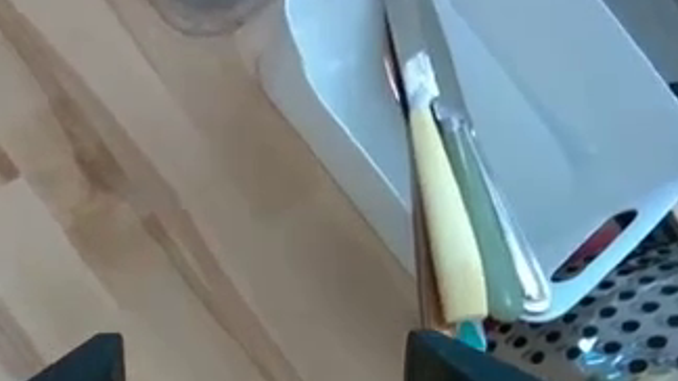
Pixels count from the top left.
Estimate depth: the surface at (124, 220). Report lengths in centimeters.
34.0 cm
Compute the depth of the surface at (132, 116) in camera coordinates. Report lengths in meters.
0.351 m
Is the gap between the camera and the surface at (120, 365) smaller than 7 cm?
no
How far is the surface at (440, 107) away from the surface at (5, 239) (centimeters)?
22.8 cm
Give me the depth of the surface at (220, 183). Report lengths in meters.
0.362 m
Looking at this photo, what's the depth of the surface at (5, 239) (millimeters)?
316 mm
